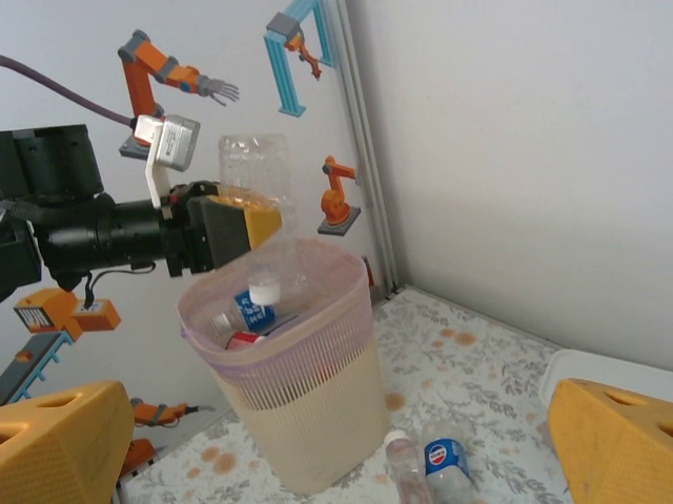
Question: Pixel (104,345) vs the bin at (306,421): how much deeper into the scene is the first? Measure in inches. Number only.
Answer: 7

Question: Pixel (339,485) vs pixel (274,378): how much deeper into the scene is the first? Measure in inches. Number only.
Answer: 5

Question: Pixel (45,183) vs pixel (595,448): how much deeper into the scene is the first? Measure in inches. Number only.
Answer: 10

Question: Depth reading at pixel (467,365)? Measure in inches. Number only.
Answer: 30

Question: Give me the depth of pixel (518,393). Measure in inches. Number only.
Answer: 27

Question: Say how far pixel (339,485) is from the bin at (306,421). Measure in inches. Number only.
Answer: 6

